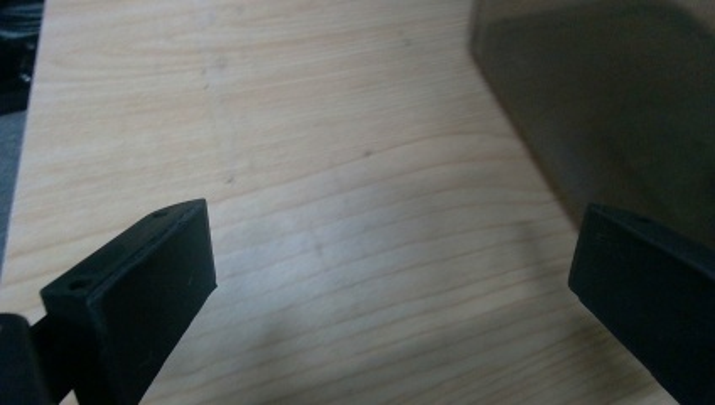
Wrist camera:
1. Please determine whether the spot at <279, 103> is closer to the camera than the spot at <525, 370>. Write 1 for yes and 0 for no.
0
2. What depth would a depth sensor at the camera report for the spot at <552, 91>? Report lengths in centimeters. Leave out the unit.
16.3
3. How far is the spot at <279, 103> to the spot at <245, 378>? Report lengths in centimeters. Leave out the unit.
11.0
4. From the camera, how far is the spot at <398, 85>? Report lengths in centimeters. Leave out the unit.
16.6
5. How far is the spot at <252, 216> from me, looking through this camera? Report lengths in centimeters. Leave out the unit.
13.6
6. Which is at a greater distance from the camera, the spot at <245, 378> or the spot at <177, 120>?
spot at <177, 120>
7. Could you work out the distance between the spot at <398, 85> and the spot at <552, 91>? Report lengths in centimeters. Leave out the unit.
6.9
